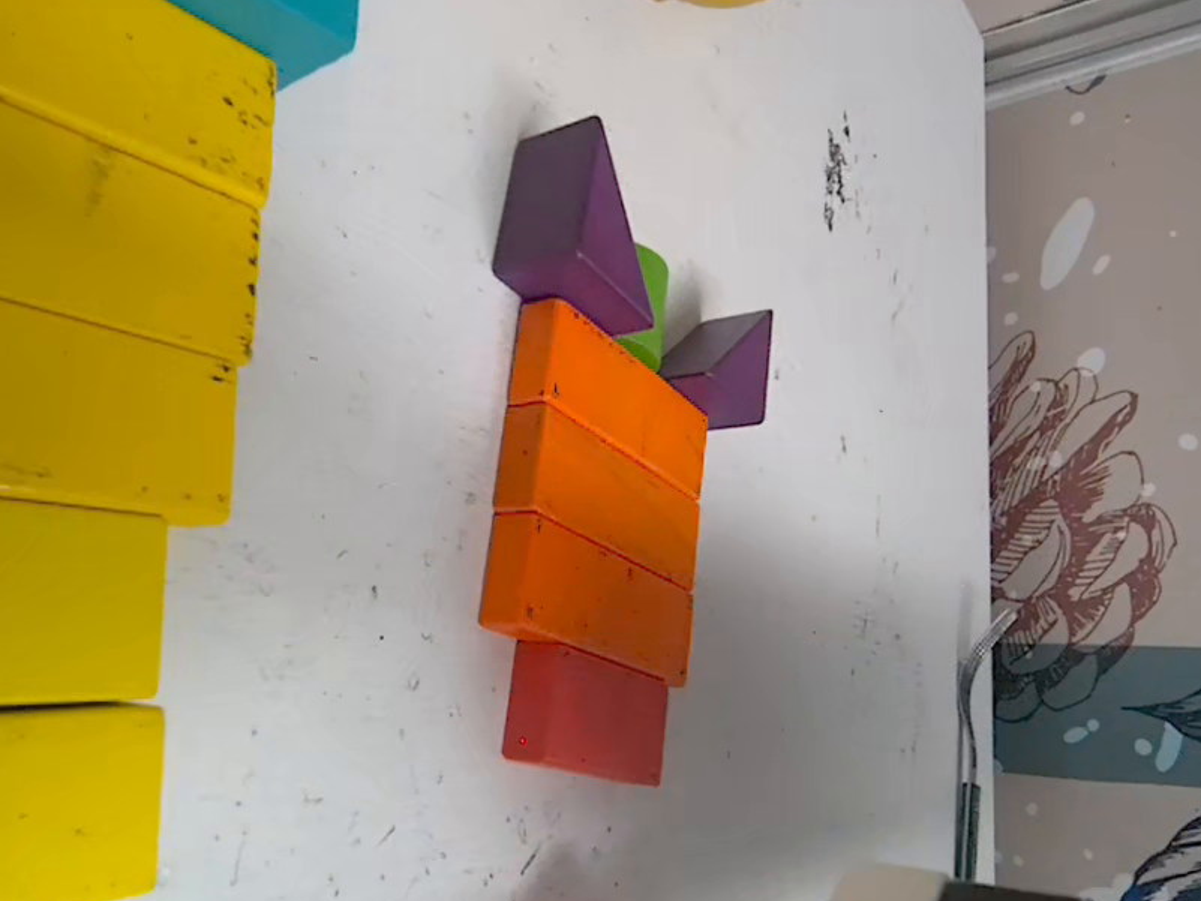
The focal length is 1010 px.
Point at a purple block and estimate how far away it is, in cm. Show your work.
Position in the image: (564, 252)
Opposite edges: (532, 137), (578, 309)
Span in the image = sqrt((578 - 532)^2 + (309 - 137)^2) = 178 px
Actual span ≈ 4.9 cm
Distance from the camera = focal length * actual span / span in the image = 1010 * 4.9 / 178 = 27.8 cm
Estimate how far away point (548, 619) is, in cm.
27.0
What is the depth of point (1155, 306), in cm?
71.1
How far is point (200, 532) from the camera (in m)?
0.203
